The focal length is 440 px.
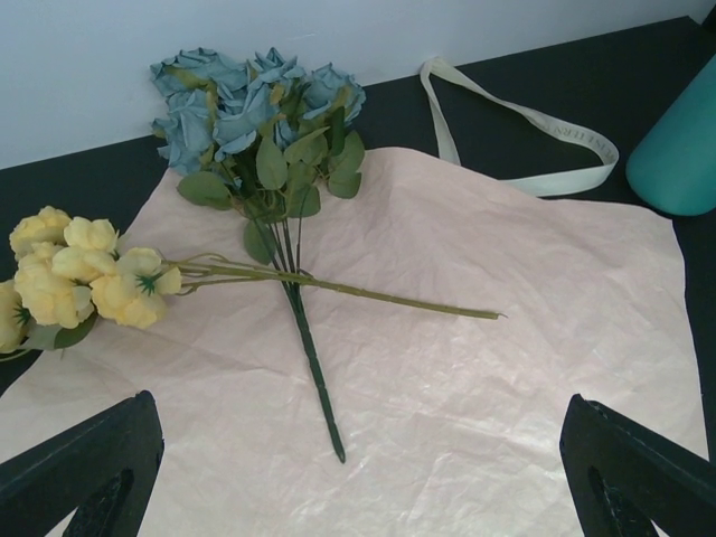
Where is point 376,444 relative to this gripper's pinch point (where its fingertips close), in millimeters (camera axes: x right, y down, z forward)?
(13, 103, 247)

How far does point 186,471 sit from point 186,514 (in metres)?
0.03

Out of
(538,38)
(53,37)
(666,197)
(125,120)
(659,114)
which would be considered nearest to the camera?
(53,37)

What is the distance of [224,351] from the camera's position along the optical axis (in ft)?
1.24

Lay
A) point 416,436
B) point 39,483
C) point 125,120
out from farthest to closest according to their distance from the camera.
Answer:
point 125,120 > point 416,436 > point 39,483

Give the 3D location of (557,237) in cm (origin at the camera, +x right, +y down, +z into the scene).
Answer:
(19.7, -3.4, 43.1)

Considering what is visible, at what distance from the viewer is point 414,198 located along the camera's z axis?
0.44 metres

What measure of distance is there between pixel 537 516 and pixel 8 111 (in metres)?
0.61

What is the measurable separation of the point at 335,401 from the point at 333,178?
232mm

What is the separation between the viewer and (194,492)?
0.32 meters

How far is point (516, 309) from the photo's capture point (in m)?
0.39

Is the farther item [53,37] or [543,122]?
[543,122]

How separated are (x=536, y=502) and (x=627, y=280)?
21.8 centimetres

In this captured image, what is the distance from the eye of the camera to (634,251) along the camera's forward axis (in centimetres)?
42.1

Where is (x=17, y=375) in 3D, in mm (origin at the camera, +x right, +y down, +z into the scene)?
(-293, 89, 371)

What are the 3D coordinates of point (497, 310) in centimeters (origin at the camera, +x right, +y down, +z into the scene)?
(12.3, 3.4, 38.8)

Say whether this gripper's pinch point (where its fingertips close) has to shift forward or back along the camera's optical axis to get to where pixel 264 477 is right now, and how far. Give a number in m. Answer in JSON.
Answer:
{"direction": "forward", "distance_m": 0.234}

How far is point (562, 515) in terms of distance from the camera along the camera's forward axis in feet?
1.04

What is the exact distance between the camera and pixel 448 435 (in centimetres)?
34.6

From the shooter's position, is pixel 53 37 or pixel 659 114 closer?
pixel 53 37

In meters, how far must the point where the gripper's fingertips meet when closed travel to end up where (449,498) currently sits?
0.27

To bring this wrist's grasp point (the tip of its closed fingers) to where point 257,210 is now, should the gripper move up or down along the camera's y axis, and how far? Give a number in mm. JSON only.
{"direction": "up", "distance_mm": 93}

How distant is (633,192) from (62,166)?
0.64m

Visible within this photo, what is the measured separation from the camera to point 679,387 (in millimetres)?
361

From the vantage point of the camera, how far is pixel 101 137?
0.50 metres

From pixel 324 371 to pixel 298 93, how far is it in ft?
0.90

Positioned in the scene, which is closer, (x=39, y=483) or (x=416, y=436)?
(x=39, y=483)
